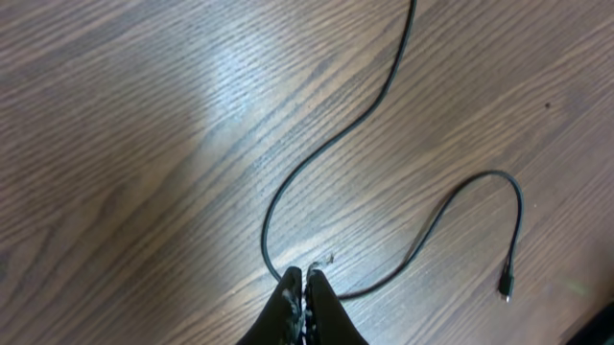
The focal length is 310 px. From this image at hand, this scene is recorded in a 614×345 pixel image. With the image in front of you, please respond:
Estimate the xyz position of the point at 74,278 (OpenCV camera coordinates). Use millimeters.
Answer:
(-169, 76, 223)

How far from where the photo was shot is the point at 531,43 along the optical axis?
1.036 ft

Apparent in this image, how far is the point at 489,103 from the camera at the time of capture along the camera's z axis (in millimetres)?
313

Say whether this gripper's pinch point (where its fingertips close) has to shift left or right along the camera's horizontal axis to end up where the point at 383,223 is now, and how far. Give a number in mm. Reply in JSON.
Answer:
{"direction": "right", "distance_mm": 73}

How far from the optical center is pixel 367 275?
30.4 cm

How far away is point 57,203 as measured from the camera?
0.212 meters

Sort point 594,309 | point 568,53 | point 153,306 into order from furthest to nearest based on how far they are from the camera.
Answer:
point 594,309 > point 568,53 > point 153,306

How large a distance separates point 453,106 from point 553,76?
0.135 m

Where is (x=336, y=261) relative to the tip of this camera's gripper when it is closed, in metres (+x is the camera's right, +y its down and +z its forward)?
(0.027, 0.048, 0.195)

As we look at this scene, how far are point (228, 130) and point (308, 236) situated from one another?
11.4 centimetres

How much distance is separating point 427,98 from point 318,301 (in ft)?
0.862

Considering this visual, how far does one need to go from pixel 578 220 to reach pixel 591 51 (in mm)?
203

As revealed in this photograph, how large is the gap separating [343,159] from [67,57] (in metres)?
0.210

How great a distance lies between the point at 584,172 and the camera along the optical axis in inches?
14.83

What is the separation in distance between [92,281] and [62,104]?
5.01 inches

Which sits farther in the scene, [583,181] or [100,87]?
[583,181]

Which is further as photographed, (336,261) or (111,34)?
(336,261)

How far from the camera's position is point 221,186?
245mm

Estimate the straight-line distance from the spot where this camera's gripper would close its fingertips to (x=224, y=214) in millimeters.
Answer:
168

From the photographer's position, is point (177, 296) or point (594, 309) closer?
point (177, 296)

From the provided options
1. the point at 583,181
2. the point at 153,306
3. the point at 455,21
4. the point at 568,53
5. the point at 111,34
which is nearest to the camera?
the point at 111,34

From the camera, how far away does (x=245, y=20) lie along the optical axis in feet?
0.751

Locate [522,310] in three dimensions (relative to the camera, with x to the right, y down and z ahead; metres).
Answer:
(0.268, 0.173, 0.386)

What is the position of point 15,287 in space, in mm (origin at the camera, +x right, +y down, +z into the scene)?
(-202, 79, 213)

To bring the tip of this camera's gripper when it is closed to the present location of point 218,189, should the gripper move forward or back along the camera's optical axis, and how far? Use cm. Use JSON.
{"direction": "forward", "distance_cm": 14.9}

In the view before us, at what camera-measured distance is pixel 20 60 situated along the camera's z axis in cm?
19.3

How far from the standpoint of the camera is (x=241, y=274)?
0.263 meters
